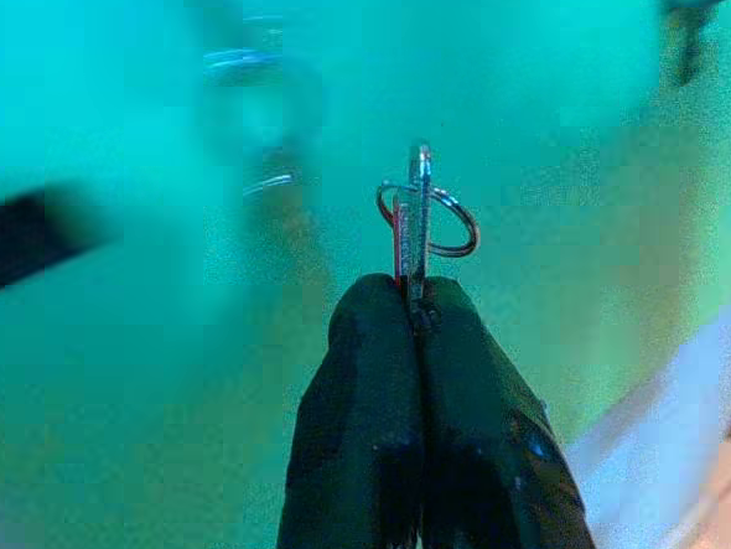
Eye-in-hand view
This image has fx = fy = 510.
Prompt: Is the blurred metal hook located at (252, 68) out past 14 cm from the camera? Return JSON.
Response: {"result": false}

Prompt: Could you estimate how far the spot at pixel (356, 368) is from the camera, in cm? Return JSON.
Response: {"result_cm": 7.1}

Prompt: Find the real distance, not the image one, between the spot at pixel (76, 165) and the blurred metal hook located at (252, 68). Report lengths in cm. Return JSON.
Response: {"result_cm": 3.9}

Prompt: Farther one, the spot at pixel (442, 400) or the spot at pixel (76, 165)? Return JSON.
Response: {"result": "spot at pixel (76, 165)"}

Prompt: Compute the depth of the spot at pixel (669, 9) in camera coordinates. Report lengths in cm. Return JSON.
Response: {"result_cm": 18.3}

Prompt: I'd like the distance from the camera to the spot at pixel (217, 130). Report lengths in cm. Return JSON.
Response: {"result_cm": 10.5}

